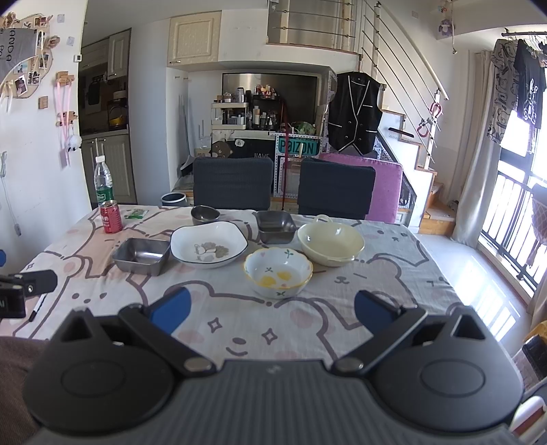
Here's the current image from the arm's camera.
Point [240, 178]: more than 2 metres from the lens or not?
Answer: No
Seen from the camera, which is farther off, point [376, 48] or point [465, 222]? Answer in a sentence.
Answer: Point [465, 222] is farther.
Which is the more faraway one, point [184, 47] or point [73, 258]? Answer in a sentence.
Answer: Point [184, 47] is farther.
